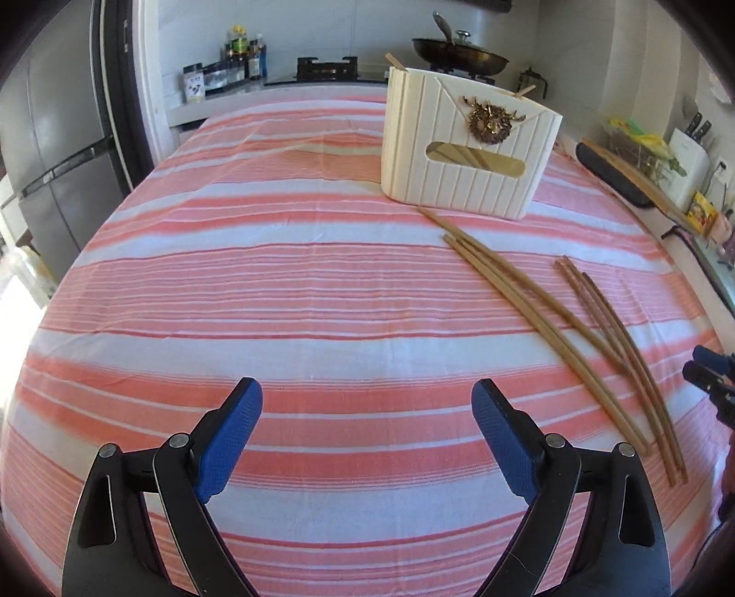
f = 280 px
Question: The striped cloth seen at x=276, y=285 is how far from the camera? [millimetres]
Answer: 180

Question: how far away is the spot at x=219, y=354 from the camera in this shot
[millimetres]
Answer: 145

Question: Compared with the spot at x=339, y=533, is the spot at x=125, y=335 farther from the camera? Write 1 for yes and 0 for no.
Answer: 1

